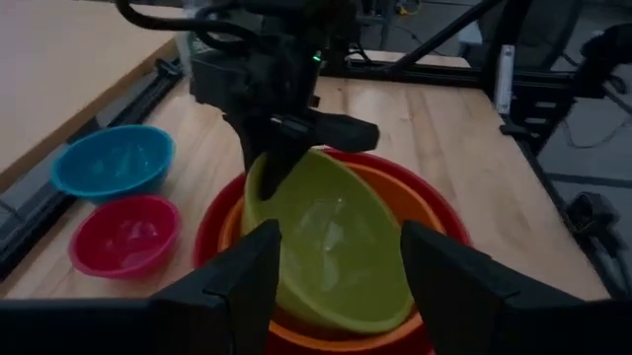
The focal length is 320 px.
Q1. Estimate the camera's range to the orange bowl located at [423, 205]. Measure in centimetres.
A1. 35.8 cm.

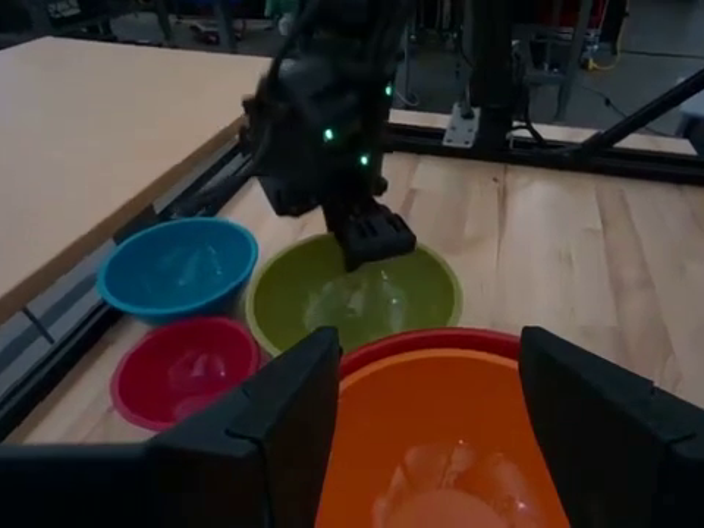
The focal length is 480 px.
Q2. Estimate the camera's range to the spot at [272, 495]. Measure in centimetres.
A2. 6.2 cm.

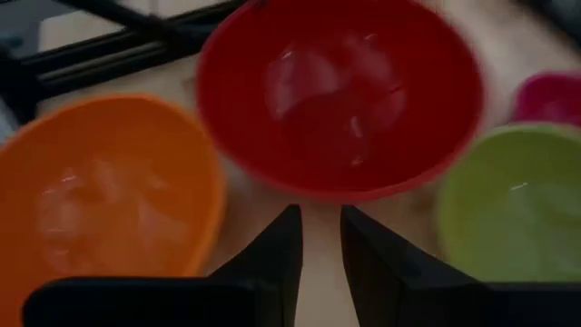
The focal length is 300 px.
Q3. Estimate the camera's range to the red bowl located at [340, 100]. Measure in centimetres.
A3. 32.9 cm.

